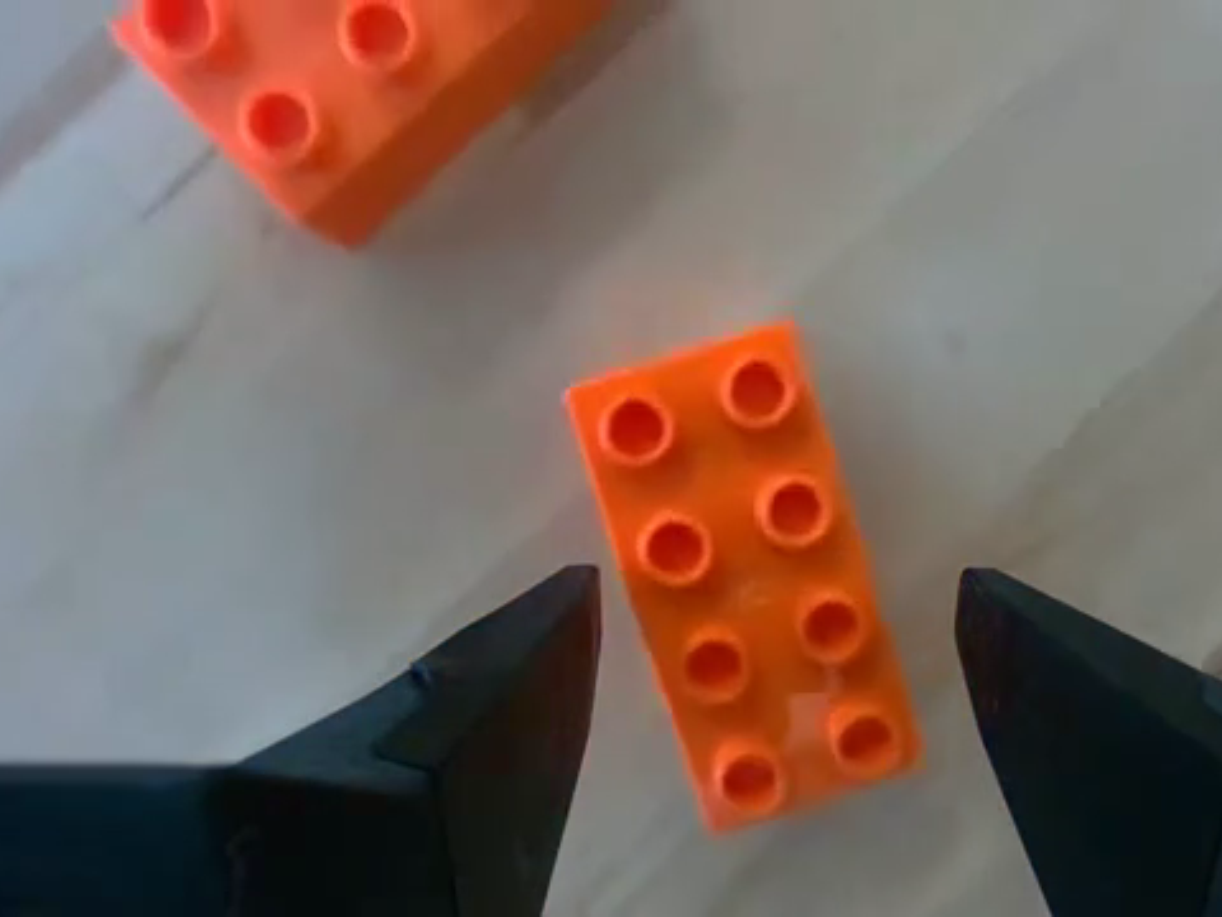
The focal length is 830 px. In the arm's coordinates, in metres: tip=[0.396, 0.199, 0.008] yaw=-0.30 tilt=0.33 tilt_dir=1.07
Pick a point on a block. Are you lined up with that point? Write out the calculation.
Block: pixel (709, 459)
Going straight down, the gripper lands at: (794, 610)
Gap right in the picture ~ -0.012 m
Gap up in the picture ~ 0.020 m
Picture right, in the arm's axes = (cos(yaw), sin(yaw)) = (cos(-0.30), sin(-0.30)) = (0.955, -0.296)
Picture up, in the arm's axes = (-sin(yaw), cos(yaw)) = (0.296, 0.955)
Move = gap right * picture right + gap up * picture up = -0.012 * (0.955, -0.296) + 0.020 * (0.296, 0.955) = (-0.006, 0.023) m
Goal = tip + move = (0.396, 0.199) + (-0.006, 0.023) = (0.390, 0.222) m
Distance to move = sqrt((-0.006)**2 + 0.023**2) = 0.024 m
Lined up (within 0.02 m)? 0.024 >= 0.02, so no
